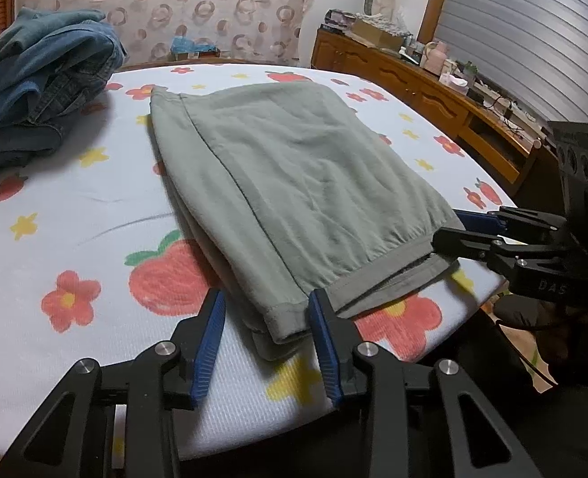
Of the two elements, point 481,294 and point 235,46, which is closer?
point 481,294

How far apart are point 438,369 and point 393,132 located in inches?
12.86

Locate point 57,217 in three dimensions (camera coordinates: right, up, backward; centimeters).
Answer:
(-15.1, 1.3, -13.0)

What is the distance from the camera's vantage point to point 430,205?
0.637ft

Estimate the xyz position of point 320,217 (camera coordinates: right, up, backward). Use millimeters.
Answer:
(16, 13, -168)

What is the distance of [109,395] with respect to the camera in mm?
58

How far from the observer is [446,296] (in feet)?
0.539

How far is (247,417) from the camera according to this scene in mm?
95

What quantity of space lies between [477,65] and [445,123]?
2.193ft

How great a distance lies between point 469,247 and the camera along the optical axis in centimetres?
15.5

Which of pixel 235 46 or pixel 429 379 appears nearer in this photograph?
pixel 429 379

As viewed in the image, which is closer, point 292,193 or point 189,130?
point 292,193

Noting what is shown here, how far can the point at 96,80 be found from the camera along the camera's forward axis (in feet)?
0.541

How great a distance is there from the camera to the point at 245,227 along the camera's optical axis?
0.145 m

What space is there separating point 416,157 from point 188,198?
0.853 feet

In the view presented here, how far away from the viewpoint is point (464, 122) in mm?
1118

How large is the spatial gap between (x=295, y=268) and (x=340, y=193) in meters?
0.071
